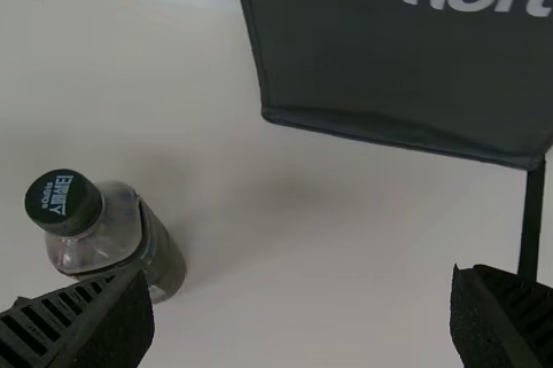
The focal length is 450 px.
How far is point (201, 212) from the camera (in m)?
0.443
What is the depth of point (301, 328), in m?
0.406
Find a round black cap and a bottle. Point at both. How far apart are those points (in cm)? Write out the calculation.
Round black cap: at (63, 202), depth ≈ 27.0 cm
Bottle: at (99, 227), depth ≈ 29.2 cm
Difference in the image plane ≈ 1.7 cm
Depth difference = 29.2 - 27.0 = 2.2 cm
Distance = sqrt(difference in the image plane^2 + depth difference^2) = sqrt(1.7^2 + 2.2^2) = 2.8 cm
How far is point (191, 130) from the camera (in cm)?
47.6
